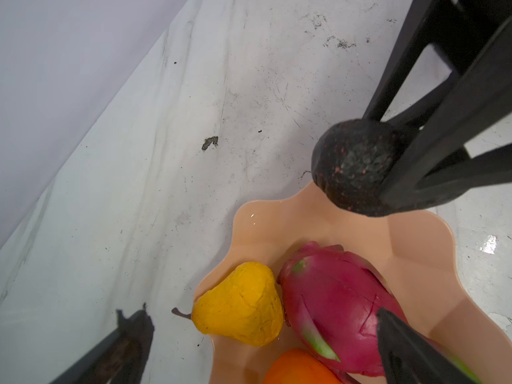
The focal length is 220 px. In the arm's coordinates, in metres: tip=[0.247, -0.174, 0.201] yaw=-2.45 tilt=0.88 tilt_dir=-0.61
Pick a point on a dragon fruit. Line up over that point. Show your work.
Dragon fruit: at (332, 297)
Spot straight below the gripper: (301, 308)
Gap right in the picture: about 0.025 m
Gap up in the picture: about 0.009 m
Picture right, in the arm's axes = (cos(yaw), sin(yaw)) = (cos(-2.45), sin(-2.45)) = (-0.770, -0.638)
Picture up, in the arm's axes = (-sin(yaw), cos(yaw)) = (0.638, -0.770)
Move = gap right * picture right + gap up * picture up = 0.025 * (-0.770, -0.638) + 0.009 * (0.638, -0.770) = (-0.014, -0.023) m
Goal = tip + move = (0.247, -0.174) + (-0.014, -0.023) = (0.233, -0.197) m
Distance to move = sqrt((-0.014)^2 + (-0.023)^2) = 0.027 m
Lined up to begin with (within 0.02 m)? 0.027 >= 0.02, so no
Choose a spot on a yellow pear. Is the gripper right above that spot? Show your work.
Yellow pear: at (242, 311)
Spot straight below the gripper: (301, 308)
Gap right in the picture: about -0.051 m
Gap up in the picture: about -0.002 m
Picture right, in the arm's axes = (cos(yaw), sin(yaw)) = (cos(-2.45), sin(-2.45)) = (-0.770, -0.638)
Picture up, in the arm's axes = (-sin(yaw), cos(yaw)) = (0.638, -0.770)
Move = gap right * picture right + gap up * picture up = -0.051 * (-0.770, -0.638) + (-0.002) * (0.638, -0.770) = (0.038, 0.034) m
Goal = tip + move = (0.247, -0.174) + (0.038, 0.034) = (0.285, -0.140) m
Distance to move = sqrt(0.038^2 + 0.034^2) = 0.051 m
Lined up (within 0.02 m)? 0.051 >= 0.02, so no
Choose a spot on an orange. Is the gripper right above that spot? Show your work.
Orange: at (300, 377)
Spot straight below the gripper: (301, 308)
Gap right in the picture: about -0.005 m
Gap up in the picture: about -0.045 m
Picture right, in the arm's axes = (cos(yaw), sin(yaw)) = (cos(-2.45), sin(-2.45)) = (-0.770, -0.638)
Picture up, in the arm's axes = (-sin(yaw), cos(yaw)) = (0.638, -0.770)
Move = gap right * picture right + gap up * picture up = -0.005 * (-0.770, -0.638) + (-0.045) * (0.638, -0.770) = (-0.025, 0.038) m
Goal = tip + move = (0.247, -0.174) + (-0.025, 0.038) = (0.222, -0.136) m
Distance to move = sqrt((-0.025)^2 + 0.038^2) = 0.045 m
Lined up (within 0.02 m)? 0.045 >= 0.02, so no
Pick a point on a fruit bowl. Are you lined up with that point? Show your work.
Fruit bowl: at (436, 242)
Spot straight below the gripper: (301, 308)
Gap right in the picture: about 0.114 m
Gap up in the picture: about 0.047 m
Picture right, in the arm's axes = (cos(yaw), sin(yaw)) = (cos(-2.45), sin(-2.45)) = (-0.770, -0.638)
Picture up, in the arm's axes = (-sin(yaw), cos(yaw)) = (0.638, -0.770)
Move = gap right * picture right + gap up * picture up = 0.114 * (-0.770, -0.638) + 0.047 * (0.638, -0.770) = (-0.058, -0.109) m
Goal = tip + move = (0.247, -0.174) + (-0.058, -0.109) = (0.189, -0.283) m
Distance to move = sqrt((-0.058)^2 + (-0.109)^2) = 0.123 m
Lined up (within 0.02 m)? 0.123 >= 0.02, so no
